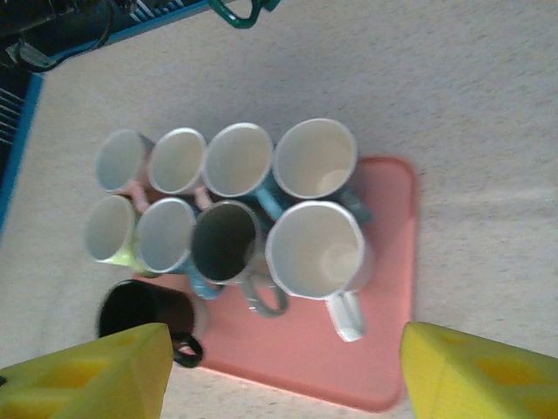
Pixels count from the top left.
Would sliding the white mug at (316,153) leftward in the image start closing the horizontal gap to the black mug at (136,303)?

Yes.

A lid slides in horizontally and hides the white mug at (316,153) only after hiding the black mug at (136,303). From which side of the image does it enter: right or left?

Left.

